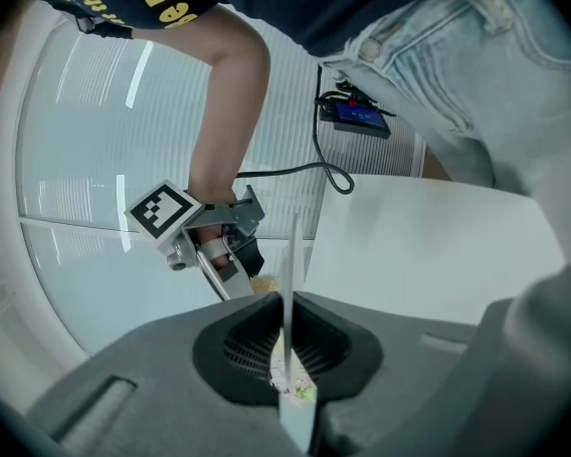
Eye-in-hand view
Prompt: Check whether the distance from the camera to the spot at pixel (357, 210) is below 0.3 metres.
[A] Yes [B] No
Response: [B] No

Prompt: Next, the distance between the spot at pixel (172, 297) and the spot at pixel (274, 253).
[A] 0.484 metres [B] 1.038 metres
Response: [A] 0.484 metres

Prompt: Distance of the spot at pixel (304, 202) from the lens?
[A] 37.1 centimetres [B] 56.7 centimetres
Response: [B] 56.7 centimetres

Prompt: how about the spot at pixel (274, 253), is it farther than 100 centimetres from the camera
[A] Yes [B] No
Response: [B] No

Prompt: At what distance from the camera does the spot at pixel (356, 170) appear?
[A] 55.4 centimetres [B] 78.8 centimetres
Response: [A] 55.4 centimetres

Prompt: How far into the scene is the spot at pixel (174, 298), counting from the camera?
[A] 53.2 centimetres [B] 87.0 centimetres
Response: [A] 53.2 centimetres

